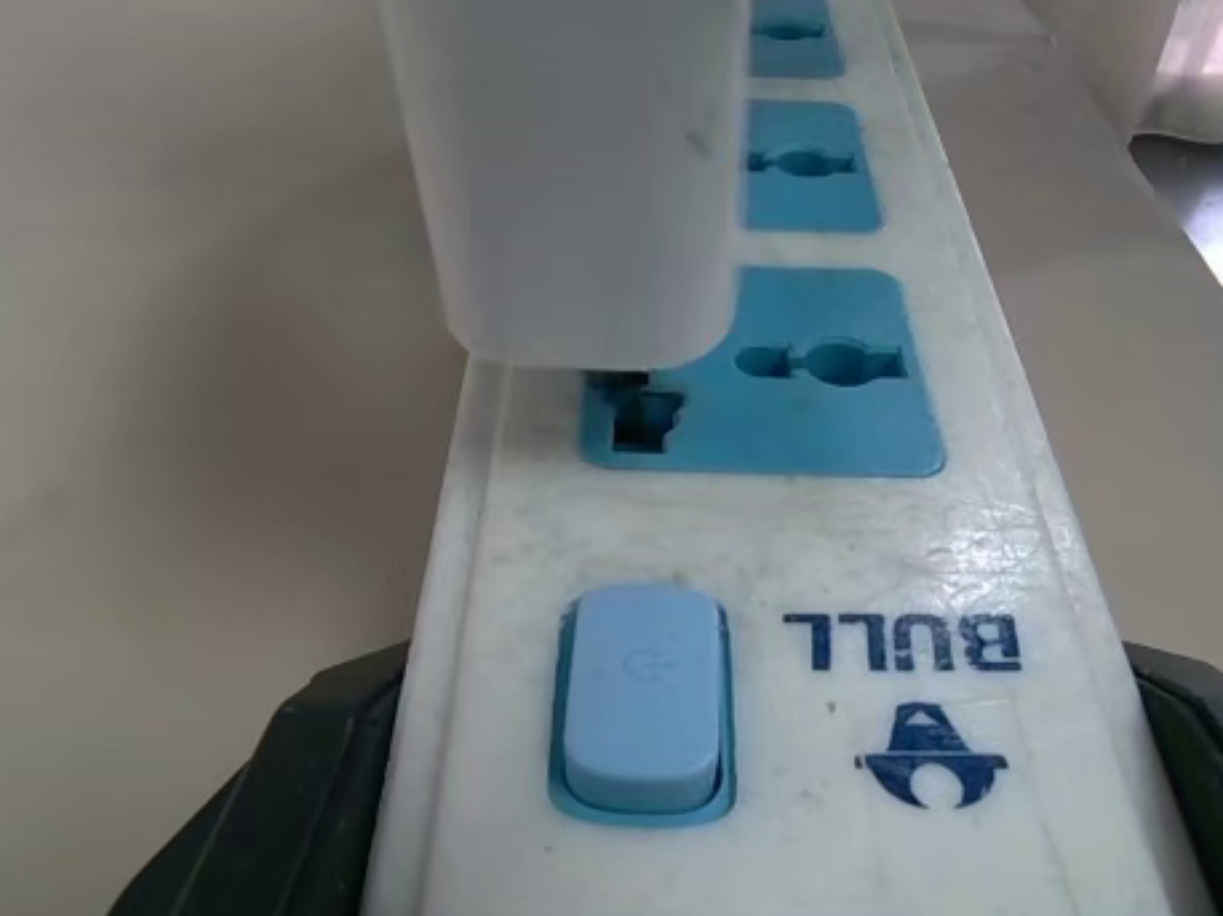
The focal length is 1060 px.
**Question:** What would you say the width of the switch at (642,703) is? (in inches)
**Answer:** 0.5

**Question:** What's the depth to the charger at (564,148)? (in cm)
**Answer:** 6.8

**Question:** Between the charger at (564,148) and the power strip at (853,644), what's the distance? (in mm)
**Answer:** 42

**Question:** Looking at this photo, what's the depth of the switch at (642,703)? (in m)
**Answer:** 0.076

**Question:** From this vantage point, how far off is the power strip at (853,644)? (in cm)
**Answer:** 8.3

